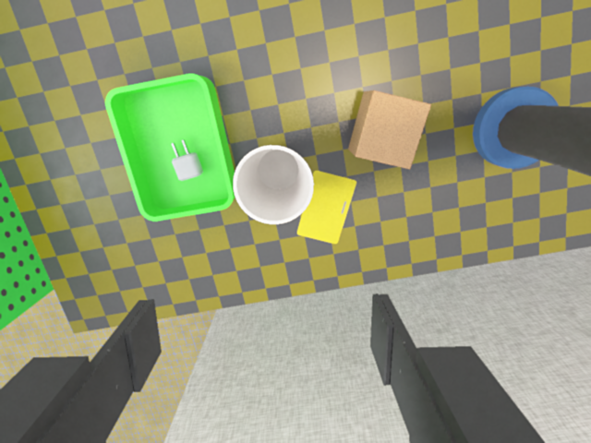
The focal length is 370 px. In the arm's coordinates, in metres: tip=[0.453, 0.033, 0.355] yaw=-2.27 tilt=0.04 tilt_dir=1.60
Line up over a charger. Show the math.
Charger: at (186, 163)
Spot straight below the gripper: (290, 164)
Offset right in the image ≈ -0.119 m
Offset up in the image ≈ 0.006 m
Image right, in the arm's axes = (cos(yaw), sin(yaw)) = (cos(-2.27), sin(-2.27)) = (-0.644, -0.765)
Image up, in the arm's axes = (-sin(yaw), cos(yaw)) = (0.765, -0.644)
Move = offset right × image right + offset up × image up = -0.119 × (-0.644, -0.765) + 0.006 × (0.765, -0.644) = (0.081, 0.087) m
New position = tip + move = (0.453, 0.033) + (0.081, 0.087) = (0.534, 0.120) m
Distance to move = √(0.081² + 0.087²) = 0.119 m
Already lined up (within 0.02 m)? 0.119 ≥ 0.02, so no
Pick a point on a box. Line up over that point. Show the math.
Box: at (388, 128)
Spot straight below the gripper: (290, 164)
Offset right in the image ≈ 0.102 m
Offset up in the image ≈ 0.044 m
Image right, in the arm's axes = (cos(yaw), sin(yaw)) = (cos(-2.27), sin(-2.27)) = (-0.644, -0.765)
Image up, in the arm's axes = (-sin(yaw), cos(yaw)) = (0.765, -0.644)
Move = offset right × image right + offset up × image up = 0.102 × (-0.644, -0.765) + 0.044 × (0.765, -0.644) = (-0.032, -0.106) m
New position = tip + move = (0.453, 0.033) + (-0.032, -0.106) = (0.421, -0.073) m
Distance to move = √((-0.032)² + (-0.106)²) = 0.111 m
Already lined up (within 0.02 m)? 0.111 ≥ 0.02, so no
